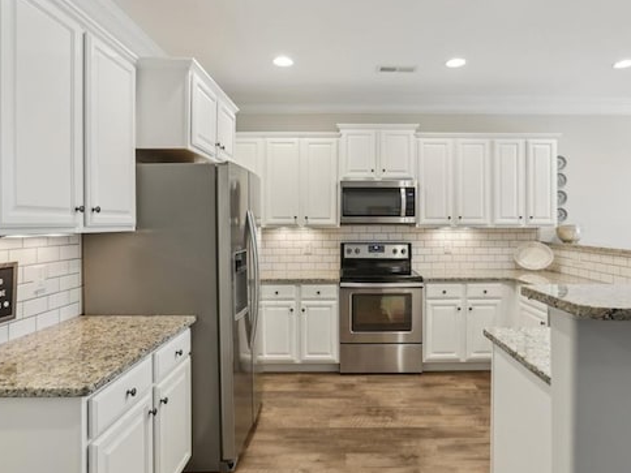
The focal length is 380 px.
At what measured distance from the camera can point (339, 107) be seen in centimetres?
414

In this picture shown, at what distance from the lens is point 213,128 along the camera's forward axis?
2767 millimetres

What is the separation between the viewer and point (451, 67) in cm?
316

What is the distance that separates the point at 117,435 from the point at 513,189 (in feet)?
12.4

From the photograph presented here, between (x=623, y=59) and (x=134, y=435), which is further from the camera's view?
(x=623, y=59)

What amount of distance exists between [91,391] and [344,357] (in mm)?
2629

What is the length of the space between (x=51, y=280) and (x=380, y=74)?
2.89 metres

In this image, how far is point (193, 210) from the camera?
2.20m

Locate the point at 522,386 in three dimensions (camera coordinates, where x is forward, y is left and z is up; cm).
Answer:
(137, -77, -55)

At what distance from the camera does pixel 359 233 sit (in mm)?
4153

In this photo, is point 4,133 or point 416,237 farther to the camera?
point 416,237

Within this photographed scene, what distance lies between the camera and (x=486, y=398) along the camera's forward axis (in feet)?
10.3

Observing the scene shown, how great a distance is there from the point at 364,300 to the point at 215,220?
1896 millimetres

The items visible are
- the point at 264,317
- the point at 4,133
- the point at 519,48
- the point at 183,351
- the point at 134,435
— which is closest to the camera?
the point at 4,133

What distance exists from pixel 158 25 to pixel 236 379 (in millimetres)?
2371

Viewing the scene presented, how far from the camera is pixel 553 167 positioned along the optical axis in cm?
373

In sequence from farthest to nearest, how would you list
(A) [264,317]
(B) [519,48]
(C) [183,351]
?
(A) [264,317]
(B) [519,48]
(C) [183,351]

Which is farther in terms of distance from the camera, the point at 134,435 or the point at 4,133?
the point at 134,435

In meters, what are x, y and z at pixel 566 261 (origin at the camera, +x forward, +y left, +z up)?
(3.57, -2.48, -0.24)

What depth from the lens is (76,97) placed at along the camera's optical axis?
1.70 metres

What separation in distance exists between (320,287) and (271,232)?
36.8 inches

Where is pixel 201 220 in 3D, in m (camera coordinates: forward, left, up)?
(2.21, 0.64, 0.09)

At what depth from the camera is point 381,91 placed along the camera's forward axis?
150 inches
